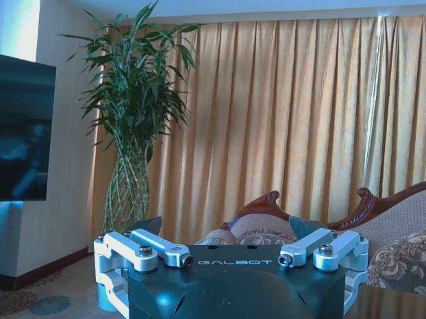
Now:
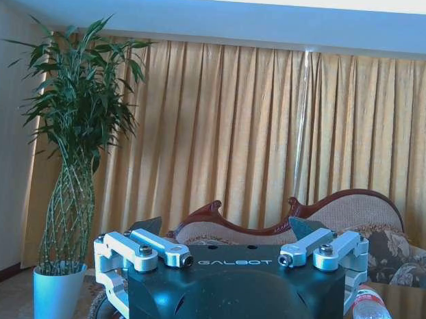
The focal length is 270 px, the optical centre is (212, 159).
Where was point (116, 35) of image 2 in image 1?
[167, 23]
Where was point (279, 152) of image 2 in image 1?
[346, 137]
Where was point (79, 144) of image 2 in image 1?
[133, 134]
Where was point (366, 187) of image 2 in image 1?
out of view
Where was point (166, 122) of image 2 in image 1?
[219, 109]
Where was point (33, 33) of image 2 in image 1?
[90, 29]
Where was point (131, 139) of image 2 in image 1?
[183, 128]
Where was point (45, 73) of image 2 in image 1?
[101, 66]
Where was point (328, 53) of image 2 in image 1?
[408, 16]
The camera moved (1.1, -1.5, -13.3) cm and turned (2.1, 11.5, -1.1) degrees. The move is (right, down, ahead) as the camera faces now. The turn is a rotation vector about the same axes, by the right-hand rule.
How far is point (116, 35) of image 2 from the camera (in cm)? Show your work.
Same point in image 1: (167, 23)
Lens distortion: small
Without the rotation = (167, 23) rotated by (-2.1, -11.5, 1.1) degrees = (113, 27)
Parallax in y = 27 - 35 = -8 px, too small to triangulate
Depth ≈ 258.9 cm
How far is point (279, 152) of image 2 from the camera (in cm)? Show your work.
Same point in image 1: (346, 137)
Lens distortion: small
Without the rotation = (346, 137) rotated by (-2.1, -11.5, 1.1) degrees = (284, 150)
Parallax in x = 284 - 279 = 5 px, too small to triangulate
Depth ≈ 252.6 cm
